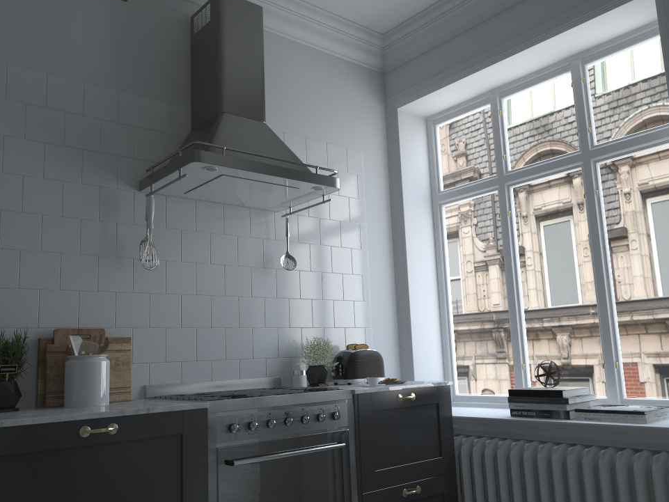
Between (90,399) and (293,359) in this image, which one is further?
(293,359)

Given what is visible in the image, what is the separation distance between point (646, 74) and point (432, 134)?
4.82 feet

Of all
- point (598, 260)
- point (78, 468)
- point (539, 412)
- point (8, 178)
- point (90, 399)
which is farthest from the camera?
point (598, 260)

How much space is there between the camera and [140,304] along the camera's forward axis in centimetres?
296

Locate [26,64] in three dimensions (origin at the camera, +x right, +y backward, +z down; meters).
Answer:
(-1.40, -2.80, -0.84)

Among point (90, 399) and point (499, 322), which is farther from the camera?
point (499, 322)

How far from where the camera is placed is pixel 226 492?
2431 mm

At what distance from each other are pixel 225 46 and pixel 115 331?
1507mm

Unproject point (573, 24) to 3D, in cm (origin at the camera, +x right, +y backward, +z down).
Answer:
(127, -331, -121)

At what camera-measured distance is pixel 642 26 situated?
3.33 m

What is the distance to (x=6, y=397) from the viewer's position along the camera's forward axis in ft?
7.78

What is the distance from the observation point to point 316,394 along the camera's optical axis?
9.18 feet

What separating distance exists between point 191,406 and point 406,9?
2826 mm

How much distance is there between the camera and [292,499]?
2622mm

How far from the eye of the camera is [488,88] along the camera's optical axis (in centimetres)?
402

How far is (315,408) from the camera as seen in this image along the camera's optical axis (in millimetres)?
2780

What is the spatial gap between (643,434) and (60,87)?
3.08 meters

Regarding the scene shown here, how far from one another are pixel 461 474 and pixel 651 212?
1740 mm

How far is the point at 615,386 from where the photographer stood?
3283 millimetres

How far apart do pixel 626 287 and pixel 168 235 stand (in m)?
2.43

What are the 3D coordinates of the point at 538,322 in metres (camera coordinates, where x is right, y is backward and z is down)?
(1.22, -3.70, 0.43)

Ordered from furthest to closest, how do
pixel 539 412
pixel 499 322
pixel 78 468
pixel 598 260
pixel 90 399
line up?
pixel 499 322 > pixel 598 260 > pixel 539 412 > pixel 90 399 > pixel 78 468

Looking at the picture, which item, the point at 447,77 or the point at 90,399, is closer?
the point at 90,399
